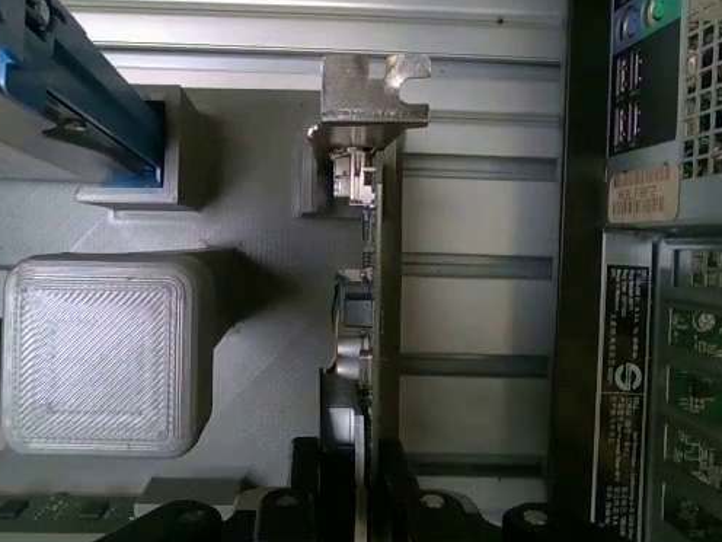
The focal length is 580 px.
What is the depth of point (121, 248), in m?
0.217
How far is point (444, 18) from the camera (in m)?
0.227
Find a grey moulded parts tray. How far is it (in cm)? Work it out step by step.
Pixel: (109, 337)
Opposite edges: (116, 255), (116, 453)
Span in pixels = 453 - 255 = 198 px
Physical span: about 2.7 cm
Distance from the camera = focal length * physical span / span in pixels = 580 * 2.7 / 198 = 7.9 cm
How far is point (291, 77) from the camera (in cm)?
22.7
